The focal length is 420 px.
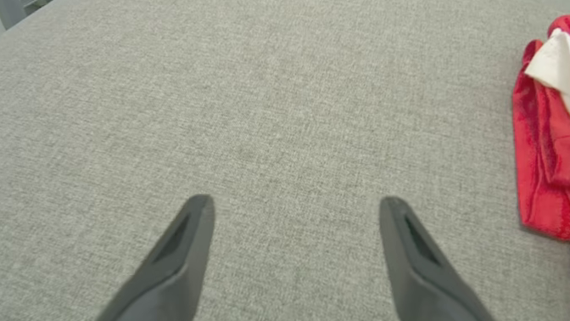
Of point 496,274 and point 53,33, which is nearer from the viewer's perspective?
point 496,274

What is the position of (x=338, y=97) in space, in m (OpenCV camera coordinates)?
(0.029, -0.033, 0.217)

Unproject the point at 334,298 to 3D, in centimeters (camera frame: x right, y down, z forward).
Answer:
(1.8, 4.9, 14.7)

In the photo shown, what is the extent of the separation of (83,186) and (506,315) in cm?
17.5

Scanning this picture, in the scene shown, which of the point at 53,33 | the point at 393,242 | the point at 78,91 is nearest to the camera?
the point at 393,242

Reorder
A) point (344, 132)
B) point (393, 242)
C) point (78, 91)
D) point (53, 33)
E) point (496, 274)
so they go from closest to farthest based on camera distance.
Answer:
point (393, 242)
point (496, 274)
point (344, 132)
point (78, 91)
point (53, 33)

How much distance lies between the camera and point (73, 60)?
0.794 feet

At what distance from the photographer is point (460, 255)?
15.8 cm

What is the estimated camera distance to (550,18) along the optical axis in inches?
11.56

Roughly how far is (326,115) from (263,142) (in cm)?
3.6

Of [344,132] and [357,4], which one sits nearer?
[344,132]

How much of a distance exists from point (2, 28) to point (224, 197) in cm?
74.3

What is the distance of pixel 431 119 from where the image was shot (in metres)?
0.208

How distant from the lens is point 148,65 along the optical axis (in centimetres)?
23.4

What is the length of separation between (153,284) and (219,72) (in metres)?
0.171

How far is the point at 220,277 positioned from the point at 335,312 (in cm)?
4.3

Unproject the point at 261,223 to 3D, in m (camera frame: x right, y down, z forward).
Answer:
(-0.009, 0.025, 0.165)

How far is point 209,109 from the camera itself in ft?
0.686

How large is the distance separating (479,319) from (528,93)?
185mm

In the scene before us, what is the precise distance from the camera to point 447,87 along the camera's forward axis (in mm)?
226

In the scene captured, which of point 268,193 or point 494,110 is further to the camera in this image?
point 494,110

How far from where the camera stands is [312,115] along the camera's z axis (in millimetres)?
207

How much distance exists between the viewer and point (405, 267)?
0.263 feet
